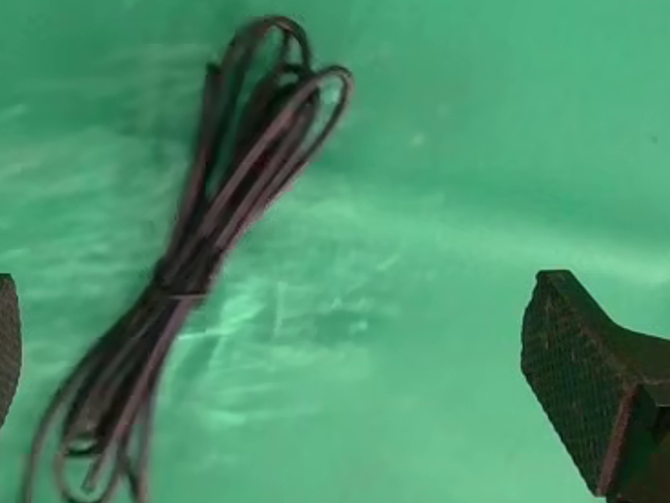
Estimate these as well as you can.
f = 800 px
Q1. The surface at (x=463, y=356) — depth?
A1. Approximately 301 mm.

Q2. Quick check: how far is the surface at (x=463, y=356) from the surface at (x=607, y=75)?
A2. Approximately 112 mm.

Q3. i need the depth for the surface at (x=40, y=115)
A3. Approximately 231 mm.

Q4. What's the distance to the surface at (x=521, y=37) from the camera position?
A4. Approximately 280 mm.

